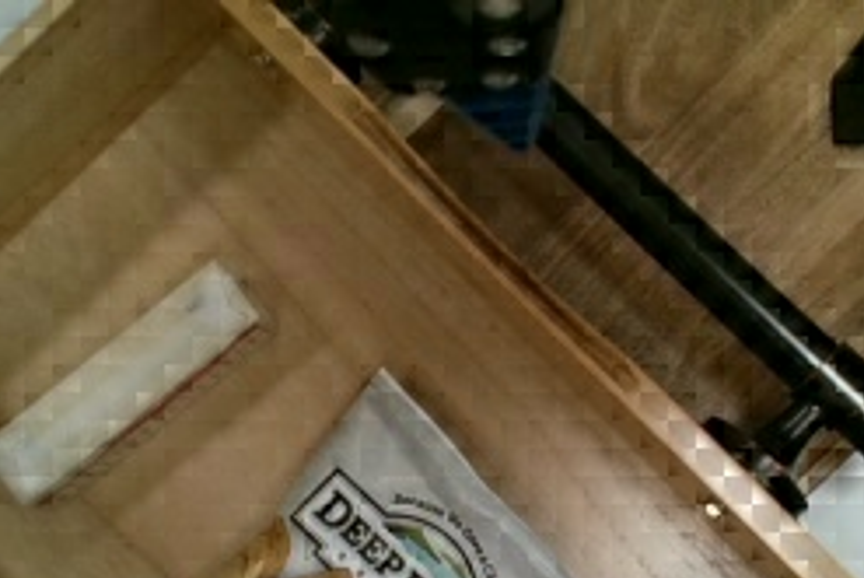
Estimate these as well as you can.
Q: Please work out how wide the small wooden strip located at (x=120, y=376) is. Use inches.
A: 1.2 inches
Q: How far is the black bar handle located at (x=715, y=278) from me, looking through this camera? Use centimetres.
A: 37.8 centimetres
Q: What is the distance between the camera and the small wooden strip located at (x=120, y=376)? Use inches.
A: 16.2 inches
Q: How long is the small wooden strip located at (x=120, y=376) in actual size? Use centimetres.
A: 11.5 centimetres
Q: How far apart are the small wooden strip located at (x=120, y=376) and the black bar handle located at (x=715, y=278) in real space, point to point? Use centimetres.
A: 22.4 centimetres
